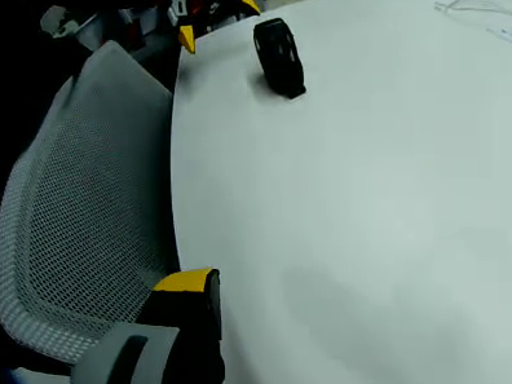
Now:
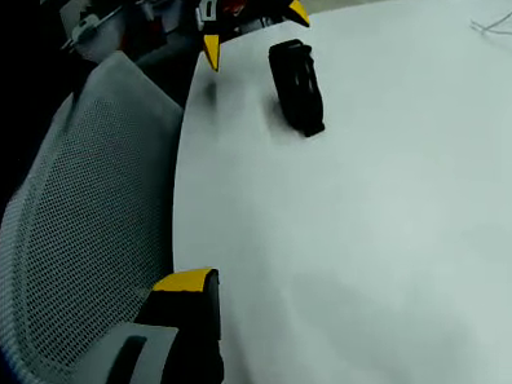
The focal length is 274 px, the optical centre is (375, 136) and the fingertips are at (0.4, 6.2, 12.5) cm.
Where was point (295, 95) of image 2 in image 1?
[279, 63]
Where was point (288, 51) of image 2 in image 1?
[272, 26]
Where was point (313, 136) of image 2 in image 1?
[296, 97]
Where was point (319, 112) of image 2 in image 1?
[300, 78]
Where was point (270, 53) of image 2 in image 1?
[255, 31]
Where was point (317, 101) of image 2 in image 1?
[298, 69]
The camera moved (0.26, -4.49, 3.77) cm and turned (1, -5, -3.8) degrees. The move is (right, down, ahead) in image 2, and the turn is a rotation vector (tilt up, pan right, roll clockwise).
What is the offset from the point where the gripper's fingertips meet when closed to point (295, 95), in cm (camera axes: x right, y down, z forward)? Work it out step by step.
Same point in image 1: (279, 63)
Lens distortion: too large to triangulate
Depth ≈ 28.5 cm
Right of the camera ≈ -8.6 cm
Down from the camera ≈ -4.5 cm
From the fingertips = (right, down, depth) - fingertips = (-8.6, -4.5, 28.5) - (0.4, 6.2, 12.5) = (-9.0, -10.7, 16.0) cm
Between the fingers? no
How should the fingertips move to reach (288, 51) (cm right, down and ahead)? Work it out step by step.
Same point in image 1: (272, 26)
Lens distortion: too large to triangulate
Depth ≈ 28.5 cm
Right of the camera ≈ -9.6 cm
Down from the camera ≈ -9.6 cm
From the fingertips = (right, down, depth) - fingertips = (-9.6, -9.6, 28.5) - (0.4, 6.2, 12.5) = (-10.0, -15.8, 16.0) cm
Between the fingers? no
